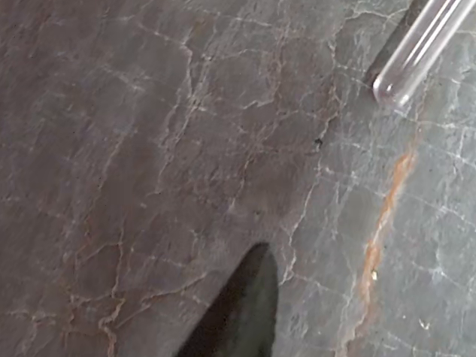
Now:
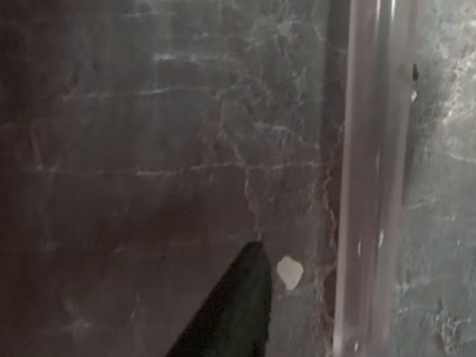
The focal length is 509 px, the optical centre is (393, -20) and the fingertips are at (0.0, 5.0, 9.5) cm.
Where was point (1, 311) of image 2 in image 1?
[400, 240]
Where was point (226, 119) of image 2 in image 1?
out of view
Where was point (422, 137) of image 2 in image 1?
out of view
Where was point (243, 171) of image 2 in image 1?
out of view
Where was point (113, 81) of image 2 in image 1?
out of view
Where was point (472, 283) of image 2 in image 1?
out of view
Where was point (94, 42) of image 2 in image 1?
out of view
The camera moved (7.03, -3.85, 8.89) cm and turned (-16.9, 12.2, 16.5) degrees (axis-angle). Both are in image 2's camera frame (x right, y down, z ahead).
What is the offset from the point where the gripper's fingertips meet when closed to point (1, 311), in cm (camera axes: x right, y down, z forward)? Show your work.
Same point in image 1: (400, 240)
Lens distortion: small
Corrected for the turn = (400, 240) rotated by (16.9, -12.2, -16.5) degrees = (343, 77)
Parallax in x = 343 - 1 = 342 px
Pixels from centre = 343 - 393 = -50 px
Depth = (focal length * move right - pixels from centre * move ahead) / parallax = (509 * 7.03 - (-50) * 8.89) / 342 = (3578.27 - (-444.5)) / 342 = 4022.77 / 342 = 11.8 cm
Right of the camera: about -9.1 cm
Down from the camera: about 7.2 cm
From the fingertips = (right, down, depth) - fingertips = (-9.1, 7.2, 11.8) - (0.0, 5.0, 9.5) = (-9.1, 2.2, 2.3) cm
Is that point where the fingertips would close? no
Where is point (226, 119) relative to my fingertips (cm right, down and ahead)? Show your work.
Same point in image 1: out of view, so can't triangulate
Depth by eye: about 11.8 cm
Right of the camera: about -3.9 cm
Down from the camera: about 3.0 cm
From the fingertips = (right, down, depth) - fingertips = (-3.9, 3.0, 11.8) - (0.0, 5.0, 9.5) = (-3.9, -2.0, 2.3) cm
Is that point where the fingertips would close? no
